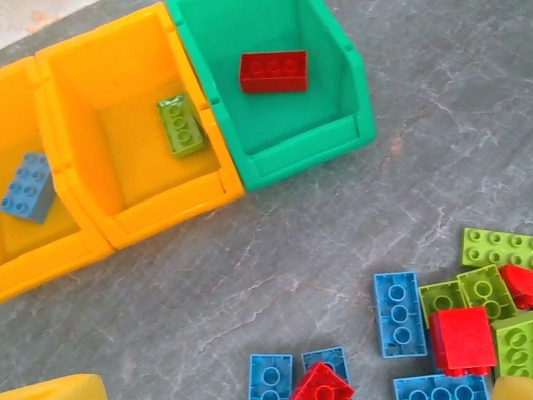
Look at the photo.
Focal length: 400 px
length (the red lego seen at column 273, row 71): 6cm
width across the red lego seen at column 273, row 71: 4cm
the lime lego seen at column 180, row 124 compared to the green bin, nearer: The green bin
farther from viewpoint the small red brick vs the blue lego seen at column 27, row 188: The blue lego
